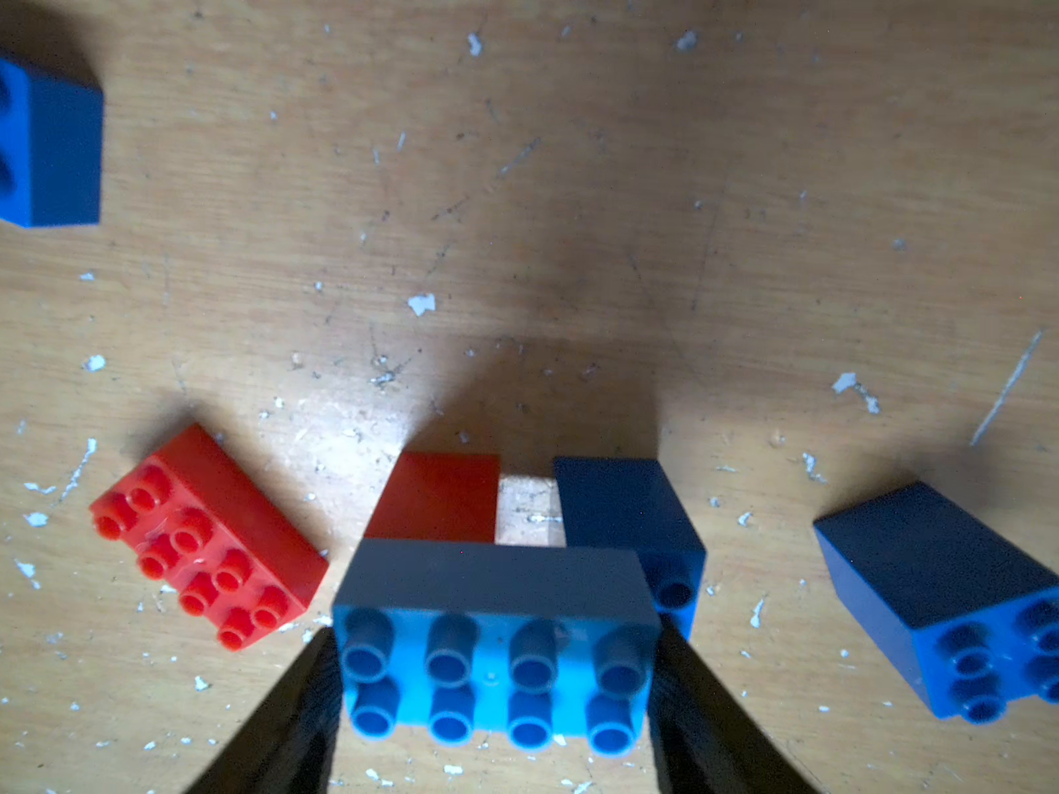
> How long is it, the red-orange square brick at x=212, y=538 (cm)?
About 6.0 centimeters
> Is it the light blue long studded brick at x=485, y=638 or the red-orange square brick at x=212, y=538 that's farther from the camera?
The red-orange square brick
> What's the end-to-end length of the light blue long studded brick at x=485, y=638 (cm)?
About 5.5 centimeters
